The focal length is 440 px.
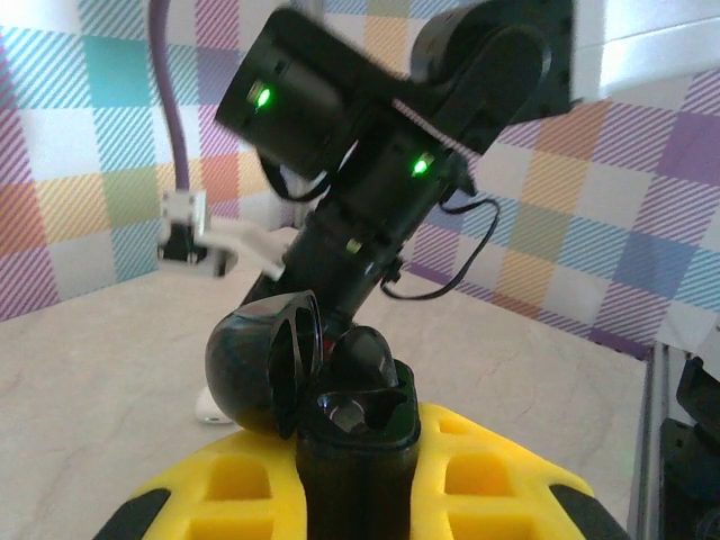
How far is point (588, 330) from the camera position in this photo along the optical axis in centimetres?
75.3

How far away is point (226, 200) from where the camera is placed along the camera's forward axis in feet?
2.775

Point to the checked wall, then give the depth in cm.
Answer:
[68, 169], 58.8 cm

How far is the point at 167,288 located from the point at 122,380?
218 mm

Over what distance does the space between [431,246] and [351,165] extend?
0.659 meters

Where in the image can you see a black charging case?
(358,444)

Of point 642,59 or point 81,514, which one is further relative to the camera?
point 81,514

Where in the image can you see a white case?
(208, 408)

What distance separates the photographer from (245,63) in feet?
0.645

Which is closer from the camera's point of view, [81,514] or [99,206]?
[81,514]

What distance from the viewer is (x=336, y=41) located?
0.205m

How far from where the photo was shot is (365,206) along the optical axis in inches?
9.14

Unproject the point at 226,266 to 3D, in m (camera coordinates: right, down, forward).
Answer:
(-0.076, -0.003, 0.264)

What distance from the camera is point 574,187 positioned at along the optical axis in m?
0.703

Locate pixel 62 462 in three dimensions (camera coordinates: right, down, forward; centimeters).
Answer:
(-25.9, 17.0, 38.9)

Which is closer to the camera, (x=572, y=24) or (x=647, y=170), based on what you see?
(x=572, y=24)

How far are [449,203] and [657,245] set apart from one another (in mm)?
339

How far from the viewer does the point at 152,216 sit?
720 millimetres

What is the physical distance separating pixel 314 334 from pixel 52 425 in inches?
17.89

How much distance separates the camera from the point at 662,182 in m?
0.637
